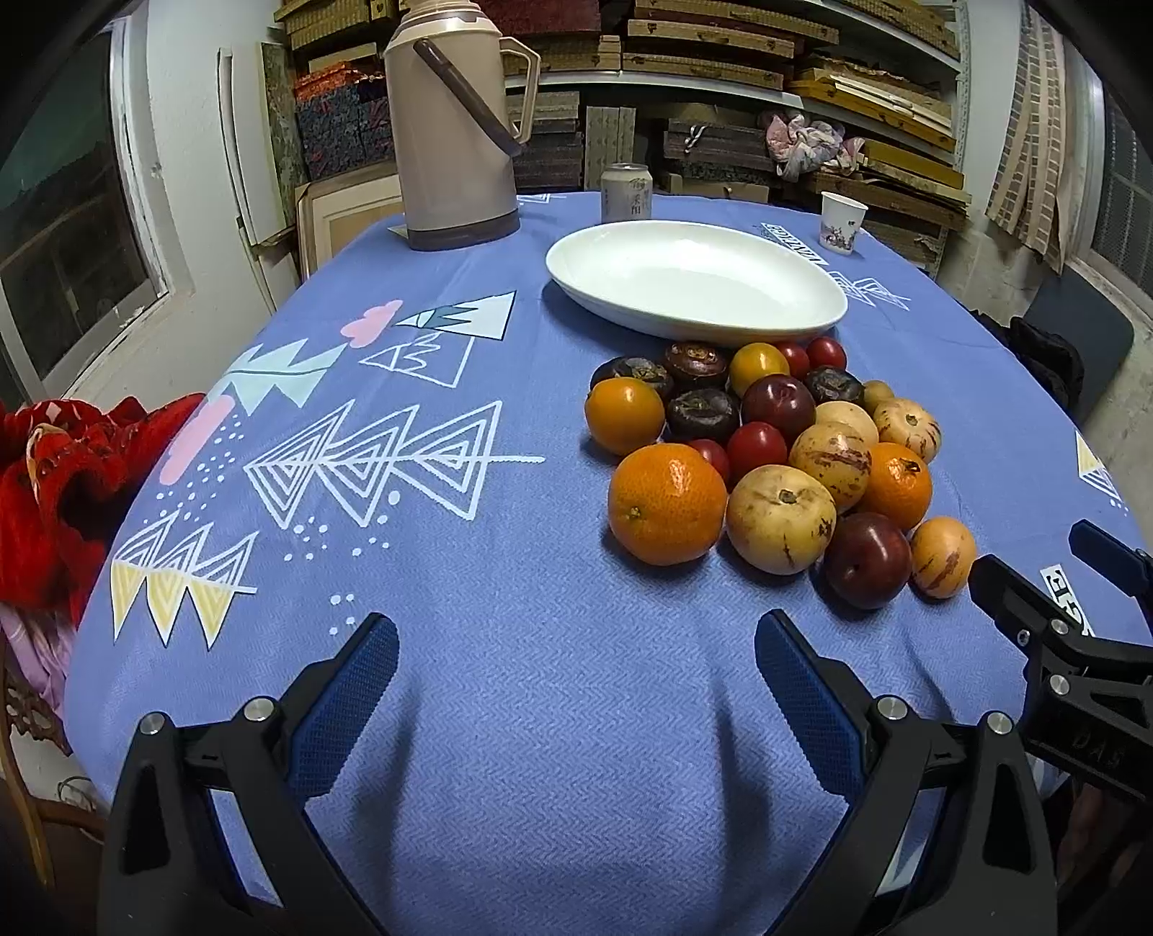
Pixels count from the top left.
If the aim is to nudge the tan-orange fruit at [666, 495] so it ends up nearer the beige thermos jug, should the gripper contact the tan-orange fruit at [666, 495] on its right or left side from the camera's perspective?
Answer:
right
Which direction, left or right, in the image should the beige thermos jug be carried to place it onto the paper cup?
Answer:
right
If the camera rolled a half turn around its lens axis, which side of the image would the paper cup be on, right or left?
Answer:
left
